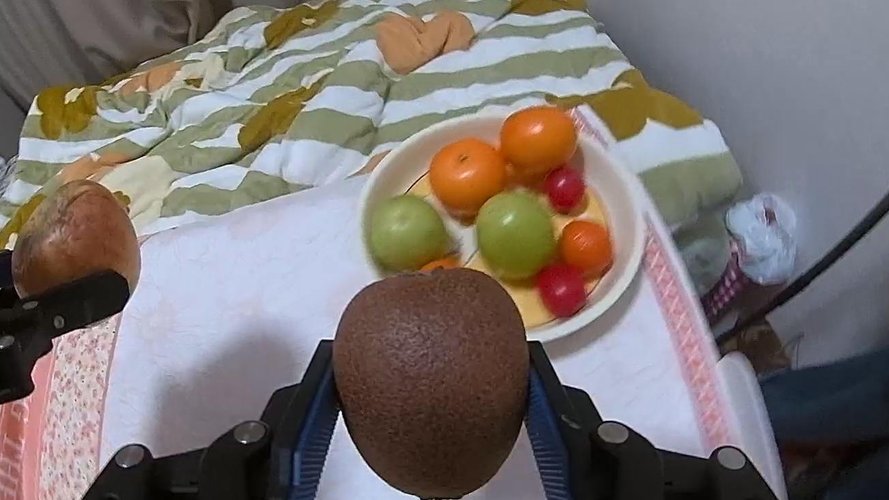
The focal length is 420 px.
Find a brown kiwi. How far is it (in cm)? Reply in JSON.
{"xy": [431, 353], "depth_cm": 9.2}
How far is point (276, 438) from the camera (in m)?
0.073
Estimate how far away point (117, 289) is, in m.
0.137
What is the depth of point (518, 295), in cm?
27.3
